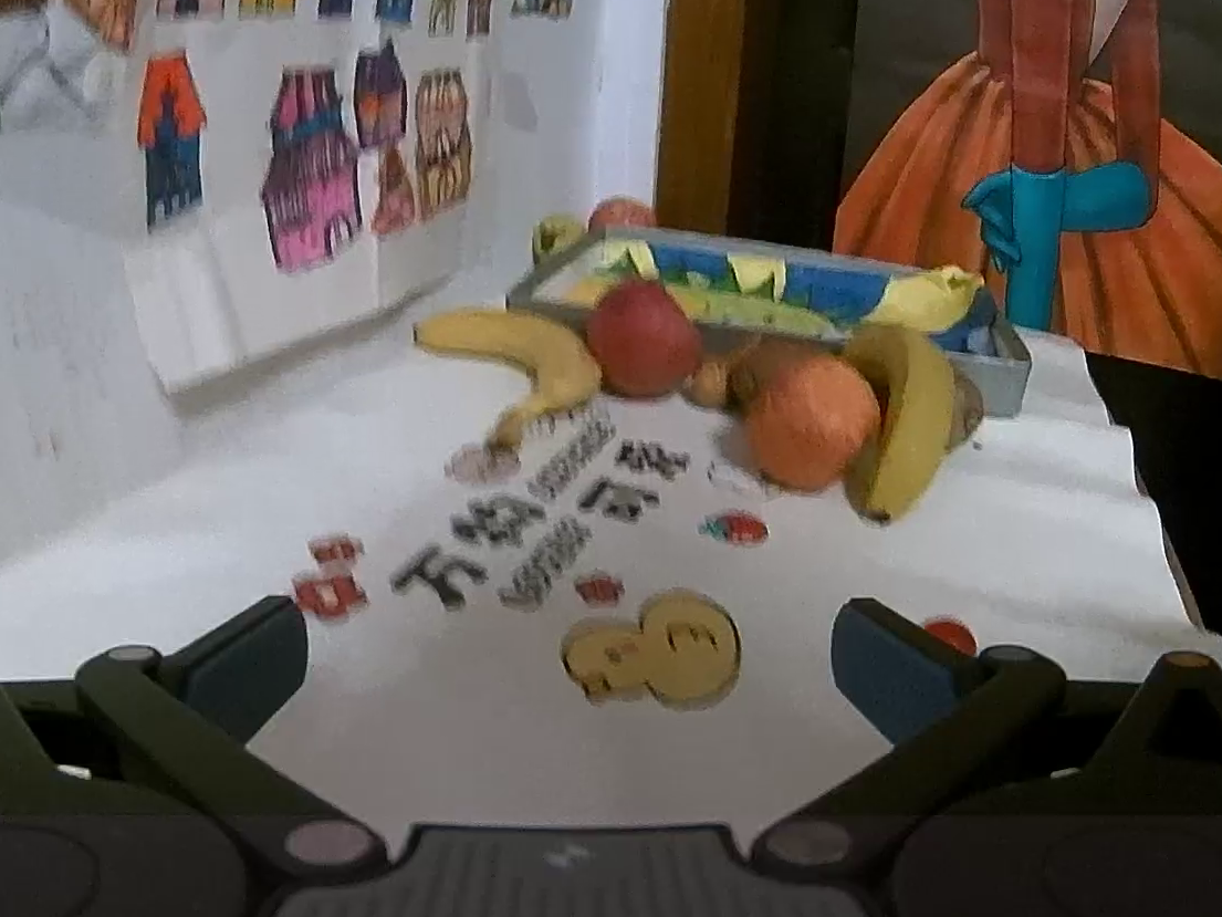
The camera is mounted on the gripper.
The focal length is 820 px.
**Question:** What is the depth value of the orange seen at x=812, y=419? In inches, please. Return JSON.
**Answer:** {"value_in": 14.6}

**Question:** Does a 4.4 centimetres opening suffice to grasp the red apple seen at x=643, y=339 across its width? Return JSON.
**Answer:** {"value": false}

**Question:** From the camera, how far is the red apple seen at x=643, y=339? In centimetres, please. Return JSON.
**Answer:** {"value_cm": 45.2}

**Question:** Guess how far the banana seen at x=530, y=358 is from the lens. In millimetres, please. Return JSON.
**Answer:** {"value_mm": 506}

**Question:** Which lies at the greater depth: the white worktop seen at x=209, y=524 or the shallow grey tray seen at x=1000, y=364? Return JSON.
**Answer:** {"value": "shallow grey tray"}

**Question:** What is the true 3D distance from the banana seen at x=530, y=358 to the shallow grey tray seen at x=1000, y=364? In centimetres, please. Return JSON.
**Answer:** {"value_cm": 29.7}

